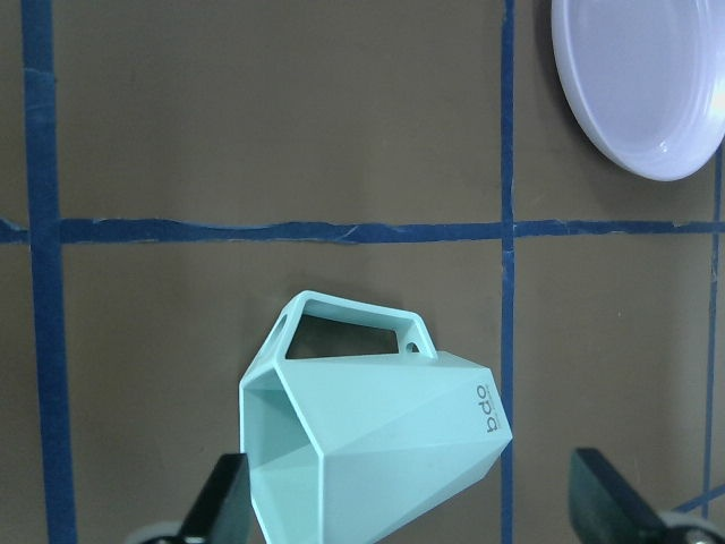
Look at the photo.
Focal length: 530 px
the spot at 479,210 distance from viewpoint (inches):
12.1
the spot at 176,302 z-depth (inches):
8.8
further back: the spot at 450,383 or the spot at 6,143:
spot at 450,383
